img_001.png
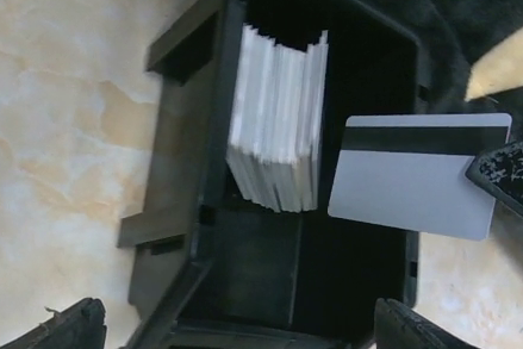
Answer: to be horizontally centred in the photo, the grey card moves left.
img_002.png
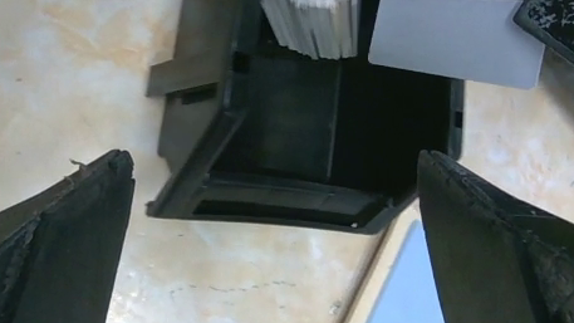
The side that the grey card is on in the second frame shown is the right.
